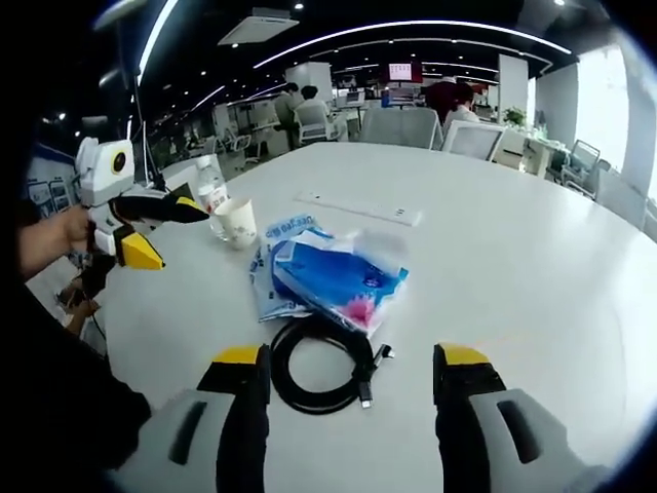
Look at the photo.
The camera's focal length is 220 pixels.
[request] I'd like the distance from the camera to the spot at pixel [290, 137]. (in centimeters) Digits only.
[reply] 344.9
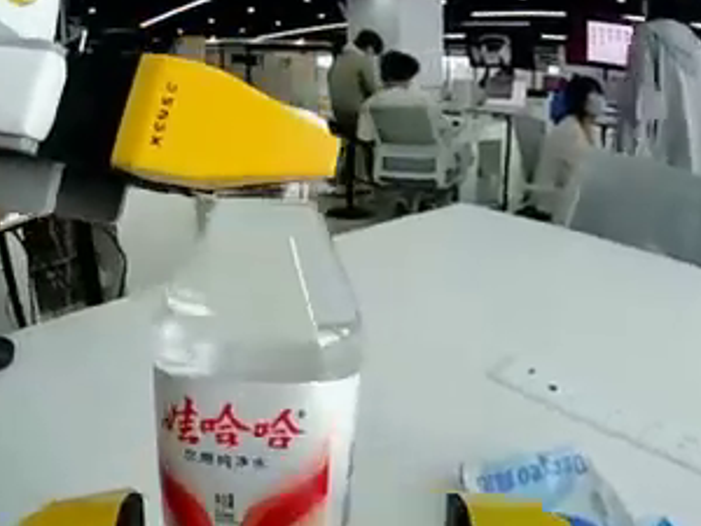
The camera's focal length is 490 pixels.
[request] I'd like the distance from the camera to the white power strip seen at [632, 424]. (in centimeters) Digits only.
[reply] 40.9
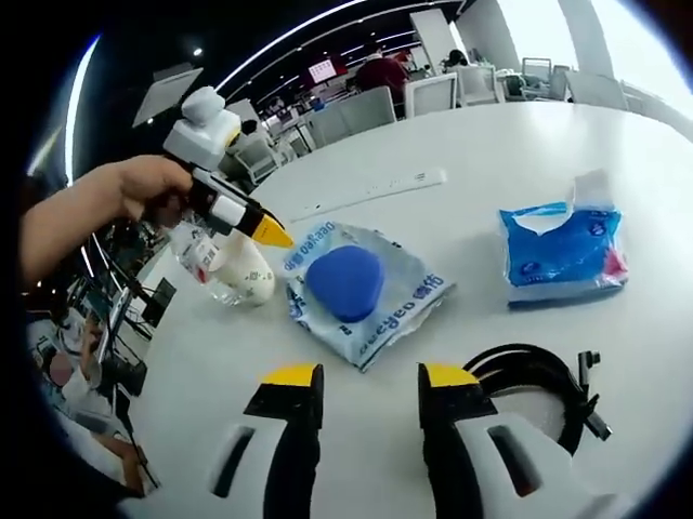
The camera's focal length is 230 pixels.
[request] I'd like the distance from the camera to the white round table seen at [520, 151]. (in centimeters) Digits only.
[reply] 32.4
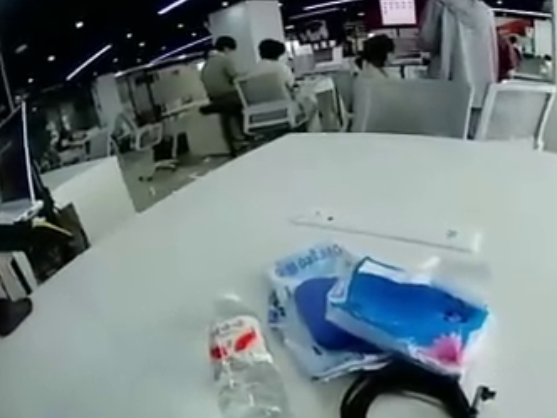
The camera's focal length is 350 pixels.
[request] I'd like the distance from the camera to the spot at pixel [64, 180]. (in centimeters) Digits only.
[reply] 209.4
